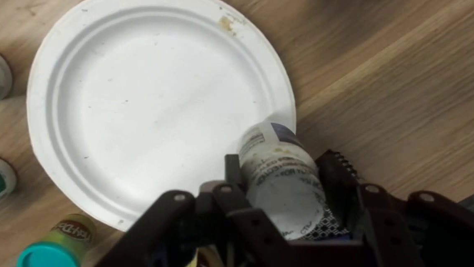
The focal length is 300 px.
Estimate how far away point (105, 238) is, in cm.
31.2
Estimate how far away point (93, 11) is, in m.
0.217
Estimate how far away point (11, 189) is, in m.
0.282
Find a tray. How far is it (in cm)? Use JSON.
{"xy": [157, 101], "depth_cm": 25.9}
